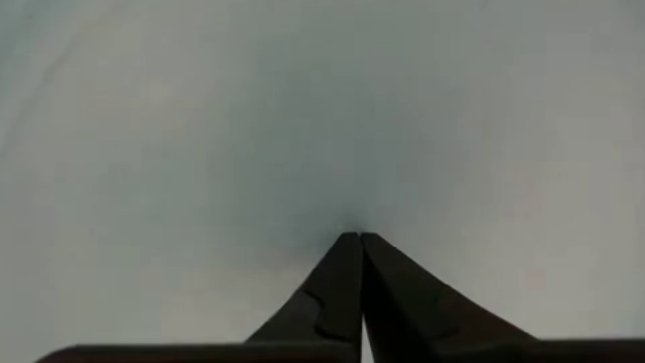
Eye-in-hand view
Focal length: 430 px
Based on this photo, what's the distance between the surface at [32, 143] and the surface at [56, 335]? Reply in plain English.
Somewhere around 5 centimeters.
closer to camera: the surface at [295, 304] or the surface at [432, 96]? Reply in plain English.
The surface at [295, 304], it seems.
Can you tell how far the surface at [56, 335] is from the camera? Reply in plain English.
Approximately 11 centimeters.
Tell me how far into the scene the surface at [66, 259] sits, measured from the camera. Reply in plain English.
The surface at [66, 259] sits about 11 centimeters away.
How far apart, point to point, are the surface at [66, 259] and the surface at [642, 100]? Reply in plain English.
Around 15 centimeters, point to point.
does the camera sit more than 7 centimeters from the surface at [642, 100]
Yes
